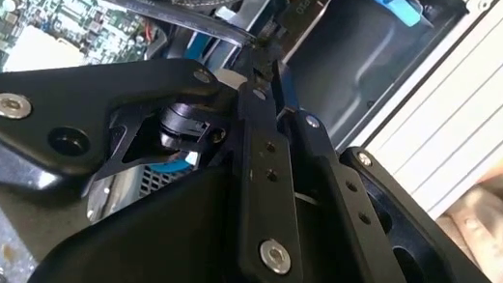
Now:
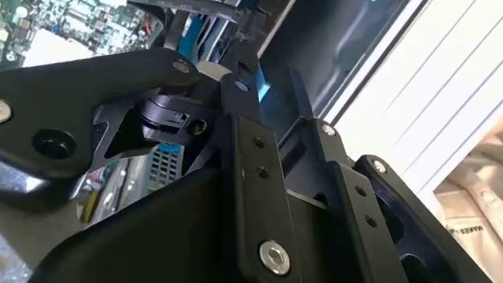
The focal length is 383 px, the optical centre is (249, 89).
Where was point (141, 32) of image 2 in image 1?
[139, 38]
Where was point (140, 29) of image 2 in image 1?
[138, 34]
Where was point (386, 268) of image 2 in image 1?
on the gripper
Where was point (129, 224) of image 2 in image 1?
on the gripper
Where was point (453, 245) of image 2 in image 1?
on the gripper
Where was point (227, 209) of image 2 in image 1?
on the gripper
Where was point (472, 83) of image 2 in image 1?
[479, 116]
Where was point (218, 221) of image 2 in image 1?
on the gripper
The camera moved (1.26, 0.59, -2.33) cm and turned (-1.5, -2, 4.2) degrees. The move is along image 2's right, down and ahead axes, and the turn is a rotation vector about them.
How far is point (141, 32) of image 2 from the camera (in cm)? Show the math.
In image 1: (139, 38)
Lens distortion: small
Without the rotation = (139, 38) rotated by (1.5, 2, -4.2) degrees = (149, 36)
Parallax in x = 149 - 141 = 8 px, too small to triangulate
Estimated depth ≈ 31.6 cm
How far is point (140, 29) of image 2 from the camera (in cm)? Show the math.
In image 1: (138, 34)
Lens distortion: small
Without the rotation = (138, 34) rotated by (1.5, 2, -4.2) degrees = (148, 32)
Parallax in x = 148 - 140 = 8 px, too small to triangulate
Estimated depth ≈ 31.6 cm
